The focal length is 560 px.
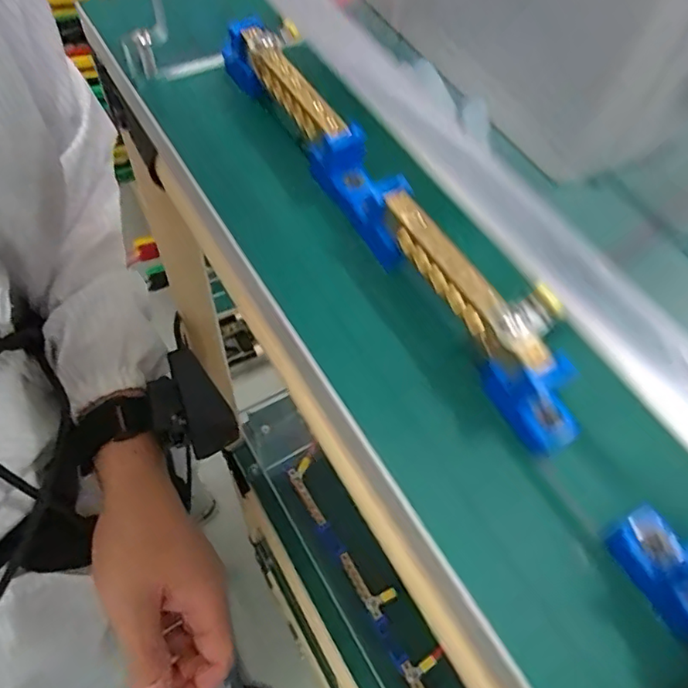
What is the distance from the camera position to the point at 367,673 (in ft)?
1.68

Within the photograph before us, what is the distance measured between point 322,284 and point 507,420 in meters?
0.07

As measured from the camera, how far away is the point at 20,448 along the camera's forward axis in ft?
1.00

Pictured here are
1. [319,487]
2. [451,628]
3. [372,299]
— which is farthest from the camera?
[319,487]

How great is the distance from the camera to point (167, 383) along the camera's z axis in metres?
0.36

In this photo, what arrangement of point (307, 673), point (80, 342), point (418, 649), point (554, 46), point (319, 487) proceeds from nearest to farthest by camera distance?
point (554, 46), point (80, 342), point (418, 649), point (319, 487), point (307, 673)

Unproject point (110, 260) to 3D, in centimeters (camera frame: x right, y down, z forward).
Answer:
(-15.9, -5.7, 38.0)

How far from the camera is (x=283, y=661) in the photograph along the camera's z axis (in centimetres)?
121.8

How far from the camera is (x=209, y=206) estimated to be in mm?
188

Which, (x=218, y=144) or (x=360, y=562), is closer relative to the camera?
(x=218, y=144)

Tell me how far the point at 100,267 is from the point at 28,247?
0.09m

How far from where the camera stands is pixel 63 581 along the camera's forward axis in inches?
14.62

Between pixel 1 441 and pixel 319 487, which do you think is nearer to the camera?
pixel 1 441

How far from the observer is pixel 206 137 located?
20.9cm

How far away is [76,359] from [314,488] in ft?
1.01

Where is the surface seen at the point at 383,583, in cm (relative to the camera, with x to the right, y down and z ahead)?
(3.7, 22.8, 53.2)

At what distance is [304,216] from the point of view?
0.19 metres

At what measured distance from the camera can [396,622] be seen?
0.52 m

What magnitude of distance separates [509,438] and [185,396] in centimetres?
25.2

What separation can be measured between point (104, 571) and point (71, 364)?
123mm

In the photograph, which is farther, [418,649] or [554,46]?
[418,649]

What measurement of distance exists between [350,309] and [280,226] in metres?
0.04

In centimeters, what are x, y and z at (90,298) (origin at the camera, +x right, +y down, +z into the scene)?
(-16.0, -2.9, 35.3)
